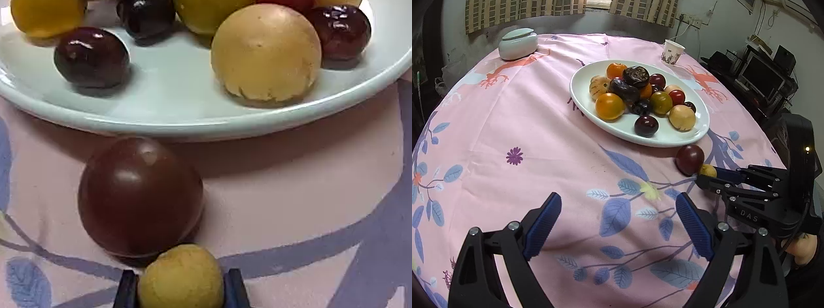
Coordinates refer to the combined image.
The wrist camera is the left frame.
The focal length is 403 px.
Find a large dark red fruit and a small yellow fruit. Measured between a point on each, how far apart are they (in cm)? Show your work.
Large dark red fruit: pixel (141, 196), depth ≈ 11.7 cm
Small yellow fruit: pixel (180, 300), depth ≈ 11.0 cm
Gap in the image plane ≈ 3.2 cm
Depth gap = 11.7 − 11.0 = 0.7 cm
Straight-line distance = √(gap in the image plane² + depth gap²) = √(3.2² + 0.7²) = 3.3 cm
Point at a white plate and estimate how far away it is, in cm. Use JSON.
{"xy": [189, 127], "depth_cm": 12.6}
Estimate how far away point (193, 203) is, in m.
0.126
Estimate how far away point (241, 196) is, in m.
0.149
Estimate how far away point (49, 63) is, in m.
0.194
